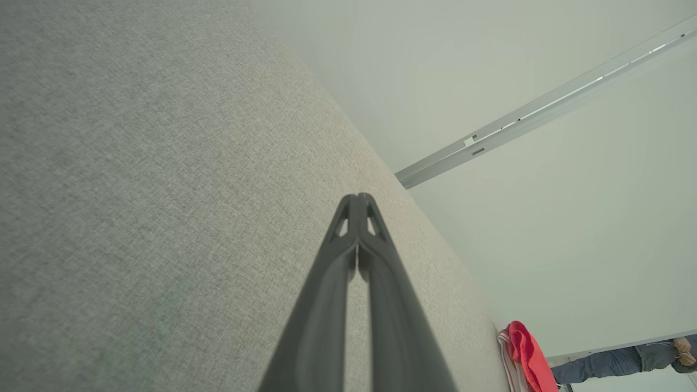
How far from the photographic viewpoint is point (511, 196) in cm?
80.8

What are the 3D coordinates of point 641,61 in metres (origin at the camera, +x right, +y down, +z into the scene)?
(0.632, -0.273, 0.539)

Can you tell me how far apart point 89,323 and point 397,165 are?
0.78 meters

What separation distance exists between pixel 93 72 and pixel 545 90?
800mm

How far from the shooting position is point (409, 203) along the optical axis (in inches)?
17.81

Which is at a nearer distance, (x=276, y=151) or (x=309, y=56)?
(x=276, y=151)

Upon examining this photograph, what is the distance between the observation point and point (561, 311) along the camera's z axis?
1023mm

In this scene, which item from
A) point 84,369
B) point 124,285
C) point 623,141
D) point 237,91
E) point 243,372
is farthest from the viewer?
point 623,141

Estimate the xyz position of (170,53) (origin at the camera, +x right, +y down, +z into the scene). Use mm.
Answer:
(-136, -103, 199)

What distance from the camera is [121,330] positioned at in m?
0.12

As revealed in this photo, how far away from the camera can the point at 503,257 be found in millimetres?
943

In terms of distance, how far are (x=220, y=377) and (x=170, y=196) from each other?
0.340 feet

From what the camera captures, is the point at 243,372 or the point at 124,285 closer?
the point at 124,285

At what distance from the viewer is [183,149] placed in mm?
172

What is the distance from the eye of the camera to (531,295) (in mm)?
1012

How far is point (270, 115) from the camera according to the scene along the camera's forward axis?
0.840 feet

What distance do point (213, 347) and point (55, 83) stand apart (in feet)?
0.54

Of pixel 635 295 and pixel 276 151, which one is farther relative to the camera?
pixel 635 295

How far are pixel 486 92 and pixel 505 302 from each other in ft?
2.83

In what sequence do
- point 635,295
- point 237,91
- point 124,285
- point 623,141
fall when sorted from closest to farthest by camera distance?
point 124,285, point 237,91, point 623,141, point 635,295

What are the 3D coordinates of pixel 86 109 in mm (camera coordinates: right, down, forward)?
(-143, -43, 140)

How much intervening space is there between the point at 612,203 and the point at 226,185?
1022 millimetres

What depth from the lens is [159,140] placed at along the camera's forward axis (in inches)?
6.42
